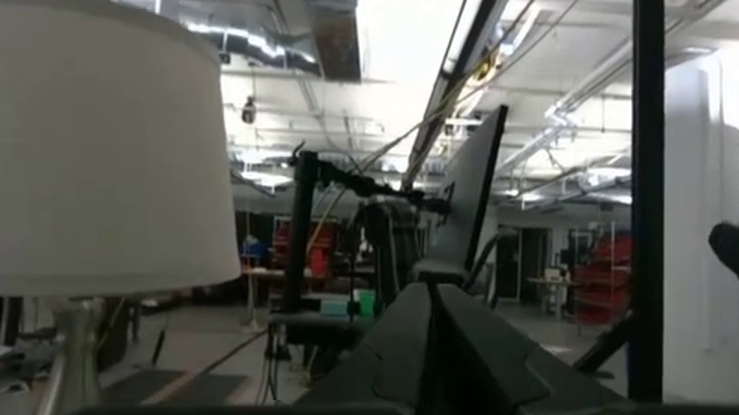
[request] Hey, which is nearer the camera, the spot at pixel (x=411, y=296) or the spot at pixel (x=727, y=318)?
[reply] The spot at pixel (x=411, y=296)
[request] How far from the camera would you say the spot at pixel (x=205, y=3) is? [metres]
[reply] Roughly 3.88 m
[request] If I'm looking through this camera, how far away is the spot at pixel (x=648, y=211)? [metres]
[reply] Roughly 0.66 m
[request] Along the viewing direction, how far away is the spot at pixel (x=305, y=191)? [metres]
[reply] Roughly 1.20 m
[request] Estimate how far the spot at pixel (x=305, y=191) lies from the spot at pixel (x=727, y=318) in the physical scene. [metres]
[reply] Roughly 3.62 m
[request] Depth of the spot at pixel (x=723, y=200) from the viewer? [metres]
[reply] Roughly 3.49 m
